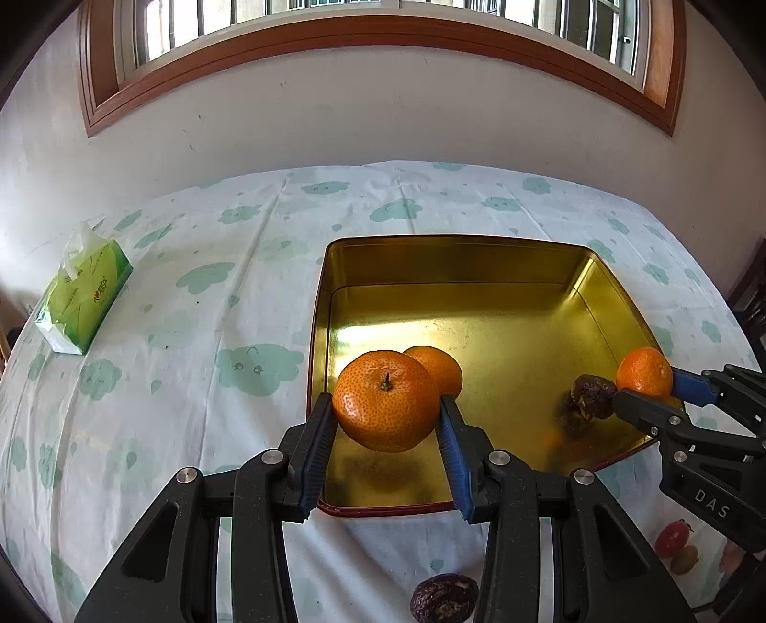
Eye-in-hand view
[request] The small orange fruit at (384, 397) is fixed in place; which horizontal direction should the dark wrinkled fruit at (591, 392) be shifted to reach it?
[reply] Left
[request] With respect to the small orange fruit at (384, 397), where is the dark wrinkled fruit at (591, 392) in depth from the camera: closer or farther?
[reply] Farther
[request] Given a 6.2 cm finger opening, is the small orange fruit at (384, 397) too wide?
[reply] No
